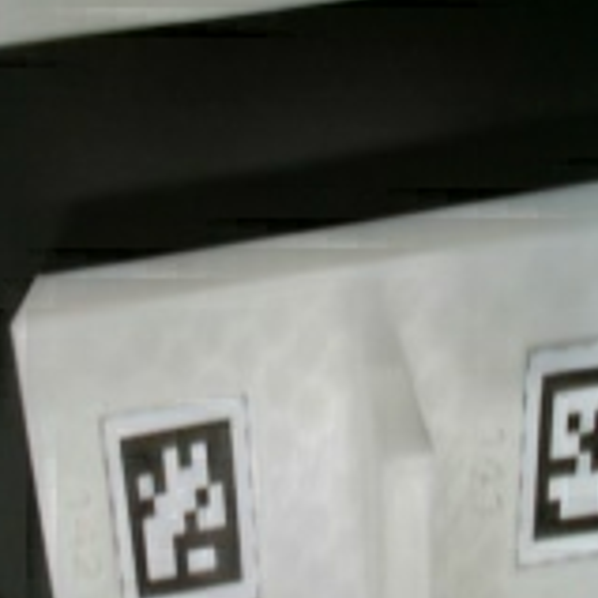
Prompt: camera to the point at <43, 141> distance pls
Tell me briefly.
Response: Roughly 10.2 centimeters.

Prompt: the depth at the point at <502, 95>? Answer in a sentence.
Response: The camera is 10.6 centimeters from the point at <502, 95>.

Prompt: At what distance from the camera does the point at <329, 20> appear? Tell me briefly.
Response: Estimated at 10.1 centimeters.

